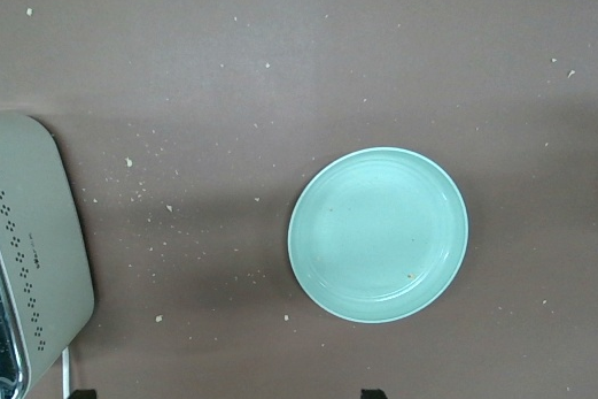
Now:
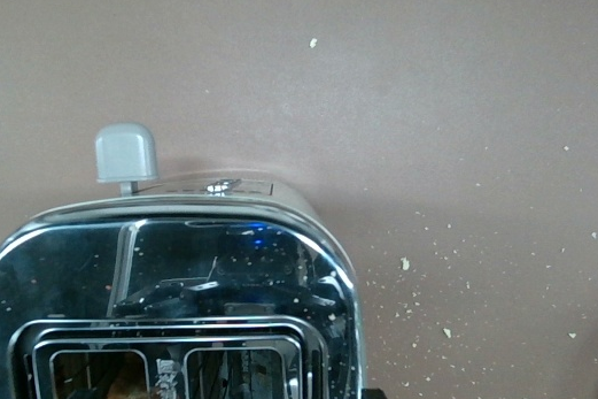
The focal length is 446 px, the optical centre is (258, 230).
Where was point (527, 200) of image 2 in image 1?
[204, 106]
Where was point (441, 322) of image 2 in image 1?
[164, 201]
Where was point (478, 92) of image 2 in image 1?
[152, 33]
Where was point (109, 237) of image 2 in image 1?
out of view
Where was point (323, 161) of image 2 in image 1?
[56, 96]
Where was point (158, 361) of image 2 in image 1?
out of view
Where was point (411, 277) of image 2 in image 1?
[136, 171]
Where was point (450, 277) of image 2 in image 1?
[163, 168]
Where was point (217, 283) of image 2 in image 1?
out of view
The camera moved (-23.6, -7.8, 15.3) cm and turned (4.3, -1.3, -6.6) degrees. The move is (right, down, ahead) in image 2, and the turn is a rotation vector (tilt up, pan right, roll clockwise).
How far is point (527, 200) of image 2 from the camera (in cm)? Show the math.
In image 1: (204, 106)
Lens distortion: small
With the camera's turn undone = (204, 106) rotated by (-4.3, 1.3, 6.6) degrees = (228, 137)
Shift in x = 228 − 527 = -299 px
Pixels from centre = 228 − 258 = -30 px
Depth = (focal length × move right − pixels from centre × move ahead) ÷ shift = (446 × (-23.6) − (-30) × 15.3) ÷ (-299) = (-10525.6 − (-459)) ÷ (-299) = -10066.6 ÷ (-299) = 33.7 cm
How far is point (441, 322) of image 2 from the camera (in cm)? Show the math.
In image 1: (164, 201)
Lens distortion: small
With the camera's turn undone = (164, 201) rotated by (-4.3, 1.3, 6.6) degrees = (177, 225)
Shift in x = 177 − 441 = -264 px
Pixels from centre = 177 − 258 = -81 px
Depth = (focal length × move right − pixels from centre × move ahead) ÷ shift = (446 × (-23.6) − (-81) × 15.3) ÷ (-264) = (-10525.6 − (-1239.3)) ÷ (-264) = -9286.3 ÷ (-264) = 35.2 cm
